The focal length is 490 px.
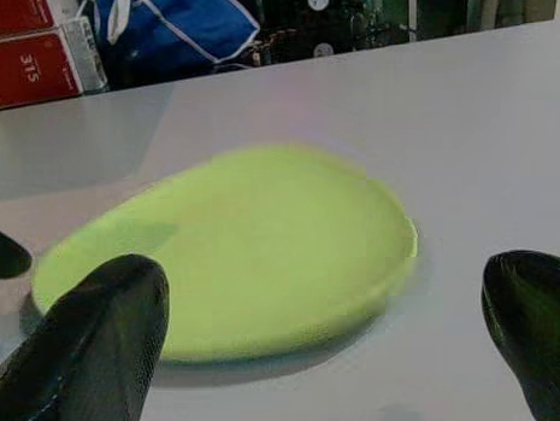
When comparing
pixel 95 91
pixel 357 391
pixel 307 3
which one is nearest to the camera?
pixel 357 391

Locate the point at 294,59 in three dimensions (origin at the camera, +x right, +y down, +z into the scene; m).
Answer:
(0.033, -0.335, 1.094)

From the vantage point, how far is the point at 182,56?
2.878 feet

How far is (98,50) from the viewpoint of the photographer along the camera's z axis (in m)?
0.86

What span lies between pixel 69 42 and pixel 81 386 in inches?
34.89

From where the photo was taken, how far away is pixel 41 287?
0.927 ft

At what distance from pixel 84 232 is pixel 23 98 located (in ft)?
2.10

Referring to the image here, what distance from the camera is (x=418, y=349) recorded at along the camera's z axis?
20.8cm

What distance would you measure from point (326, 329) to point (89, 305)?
0.518ft

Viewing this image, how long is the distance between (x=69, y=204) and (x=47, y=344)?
0.38 metres

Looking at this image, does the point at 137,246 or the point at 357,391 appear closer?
the point at 357,391

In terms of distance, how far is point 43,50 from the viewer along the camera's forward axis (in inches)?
32.51

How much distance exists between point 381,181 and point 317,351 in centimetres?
17.7

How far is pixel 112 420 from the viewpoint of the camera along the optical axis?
7.2cm

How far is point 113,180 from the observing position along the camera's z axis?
1.470 ft

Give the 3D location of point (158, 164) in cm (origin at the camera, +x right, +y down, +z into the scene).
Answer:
(-11.6, -4.3, 46.7)

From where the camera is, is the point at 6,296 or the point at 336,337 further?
the point at 6,296

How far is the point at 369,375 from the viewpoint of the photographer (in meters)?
0.20

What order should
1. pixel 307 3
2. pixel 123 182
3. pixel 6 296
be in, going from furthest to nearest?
pixel 307 3 > pixel 123 182 > pixel 6 296

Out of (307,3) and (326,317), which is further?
(307,3)

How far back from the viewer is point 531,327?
8.3cm

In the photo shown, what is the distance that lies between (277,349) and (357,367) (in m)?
0.04

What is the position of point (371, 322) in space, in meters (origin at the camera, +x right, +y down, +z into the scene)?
(0.043, 0.053, 0.225)
